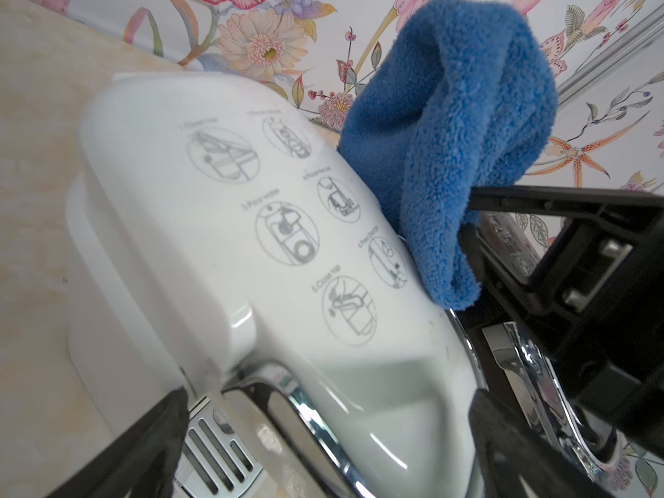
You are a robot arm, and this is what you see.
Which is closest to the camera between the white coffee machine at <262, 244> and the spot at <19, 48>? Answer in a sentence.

Of the spot at <19, 48> and the white coffee machine at <262, 244>, the one nearer the lens is the white coffee machine at <262, 244>.

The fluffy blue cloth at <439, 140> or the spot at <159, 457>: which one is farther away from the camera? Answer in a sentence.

As for the fluffy blue cloth at <439, 140> and the spot at <159, 457>, the farther away is the fluffy blue cloth at <439, 140>.

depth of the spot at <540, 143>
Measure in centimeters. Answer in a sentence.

The estimated depth of the spot at <540, 143> from the camera is 12.7 centimeters.

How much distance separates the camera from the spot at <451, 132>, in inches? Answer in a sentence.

In camera coordinates, the spot at <451, 132> has a depth of 4.0 inches.

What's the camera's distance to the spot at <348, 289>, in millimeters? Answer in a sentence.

The distance from the camera to the spot at <348, 289> is 98 millimeters.

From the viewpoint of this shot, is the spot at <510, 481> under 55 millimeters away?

no

